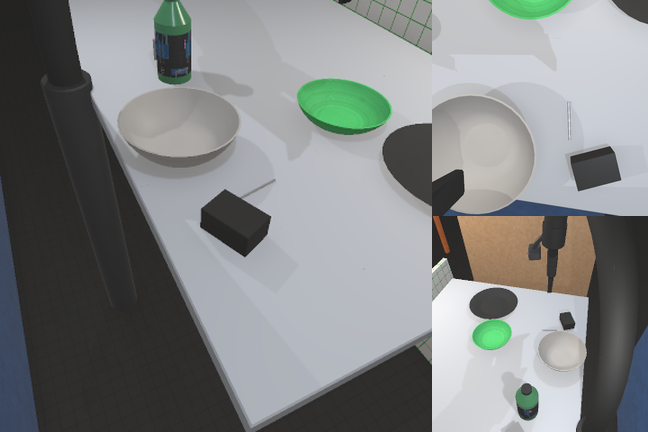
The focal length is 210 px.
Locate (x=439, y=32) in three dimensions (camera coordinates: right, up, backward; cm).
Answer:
(-16.2, 12.2, -37.0)

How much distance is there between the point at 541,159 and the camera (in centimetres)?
37.4

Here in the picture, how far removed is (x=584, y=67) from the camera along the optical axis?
1.140 ft

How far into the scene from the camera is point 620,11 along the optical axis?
330 millimetres

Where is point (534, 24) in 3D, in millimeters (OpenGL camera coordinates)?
(-8, 138, -350)

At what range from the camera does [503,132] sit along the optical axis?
37.2 cm

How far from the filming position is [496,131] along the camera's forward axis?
14.70 inches

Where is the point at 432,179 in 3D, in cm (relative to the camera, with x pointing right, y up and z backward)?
(-16.4, -11.1, -35.3)

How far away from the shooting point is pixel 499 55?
1.189ft

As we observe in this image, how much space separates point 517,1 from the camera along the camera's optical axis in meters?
0.341

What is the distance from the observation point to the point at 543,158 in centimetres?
37.3

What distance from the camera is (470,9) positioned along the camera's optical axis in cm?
36.0
